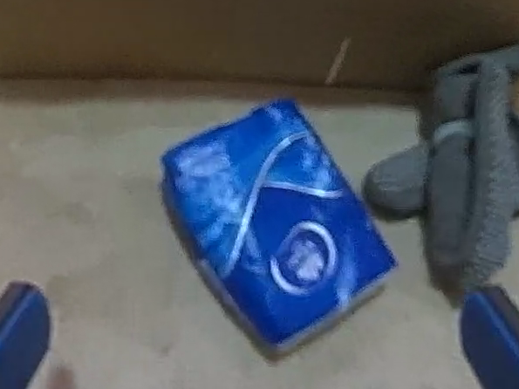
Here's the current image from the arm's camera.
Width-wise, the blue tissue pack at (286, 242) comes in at 0.059 m.
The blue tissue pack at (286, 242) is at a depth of 0.169 m.
